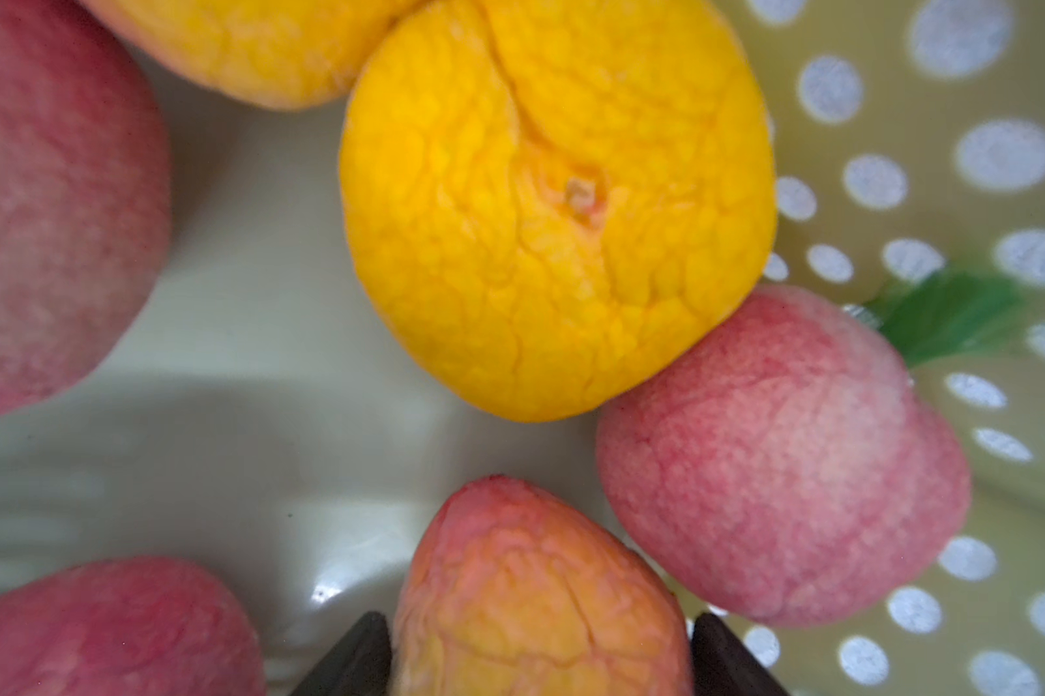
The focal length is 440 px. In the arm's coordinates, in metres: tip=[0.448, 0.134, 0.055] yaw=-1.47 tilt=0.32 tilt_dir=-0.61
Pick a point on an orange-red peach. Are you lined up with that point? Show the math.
Orange-red peach: at (540, 578)
Going straight down, the gripper lands at: (546, 638)
Gap right in the image ≈ -0.003 m
Gap up in the image ≈ 0.020 m
Image right, in the arm's axes = (cos(yaw), sin(yaw)) = (cos(-1.47), sin(-1.47)) = (0.101, -0.995)
Image up, in the arm's axes = (-sin(yaw), cos(yaw)) = (0.995, 0.101)
Move = gap right * image right + gap up * image up = -0.003 * (0.101, -0.995) + 0.020 * (0.995, 0.101) = (0.020, 0.005) m
Target = tip + move = (0.448, 0.134) + (0.020, 0.005) = (0.468, 0.139) m
Length of the move = sqrt(0.020^2 + 0.005^2) = 0.021 m
Lined up (within 0.02 m)? 0.021 >= 0.02, so no
